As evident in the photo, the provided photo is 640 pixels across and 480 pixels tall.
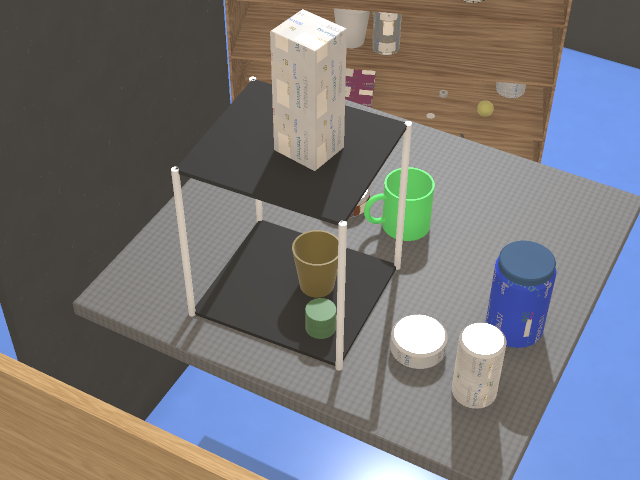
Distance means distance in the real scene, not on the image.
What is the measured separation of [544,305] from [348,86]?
4.147ft

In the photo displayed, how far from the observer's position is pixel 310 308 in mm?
1639

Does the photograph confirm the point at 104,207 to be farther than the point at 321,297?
Yes

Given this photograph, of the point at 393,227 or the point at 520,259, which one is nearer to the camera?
the point at 520,259

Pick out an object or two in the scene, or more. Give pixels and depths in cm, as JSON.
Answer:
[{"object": "jar", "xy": [521, 292], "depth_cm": 155.6}, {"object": "mug", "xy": [413, 207], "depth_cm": 176.0}]

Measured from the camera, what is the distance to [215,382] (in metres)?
2.509

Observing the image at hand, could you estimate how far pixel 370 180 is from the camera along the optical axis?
1.469 metres

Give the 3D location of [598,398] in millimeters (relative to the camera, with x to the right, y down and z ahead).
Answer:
(641, 365, 2480)

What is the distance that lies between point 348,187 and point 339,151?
77mm

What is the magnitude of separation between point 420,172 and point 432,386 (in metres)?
0.390

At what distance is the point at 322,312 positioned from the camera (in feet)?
5.359

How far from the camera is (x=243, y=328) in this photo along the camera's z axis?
166.6cm

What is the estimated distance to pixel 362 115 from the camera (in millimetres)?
1571

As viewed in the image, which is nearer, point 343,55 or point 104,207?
point 343,55

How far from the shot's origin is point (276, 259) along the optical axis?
1.772 metres

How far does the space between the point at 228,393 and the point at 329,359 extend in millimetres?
910

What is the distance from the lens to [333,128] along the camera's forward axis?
1.470 meters

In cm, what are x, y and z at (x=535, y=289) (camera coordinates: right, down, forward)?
(31.1, 7.1, 155.3)
